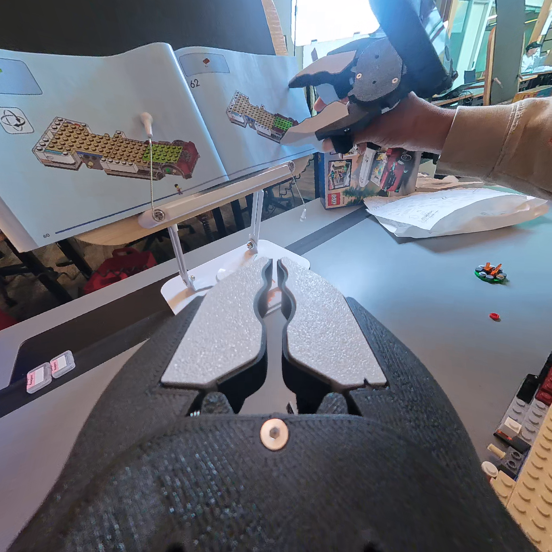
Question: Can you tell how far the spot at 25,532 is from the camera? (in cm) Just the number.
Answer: 4.0

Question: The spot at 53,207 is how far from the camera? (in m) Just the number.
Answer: 0.181

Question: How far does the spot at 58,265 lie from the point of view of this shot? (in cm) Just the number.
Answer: 226.4

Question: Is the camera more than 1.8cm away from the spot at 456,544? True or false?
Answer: true

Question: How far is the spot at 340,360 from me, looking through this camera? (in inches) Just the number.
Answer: 2.8

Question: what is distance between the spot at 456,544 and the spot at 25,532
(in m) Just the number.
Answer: 0.072

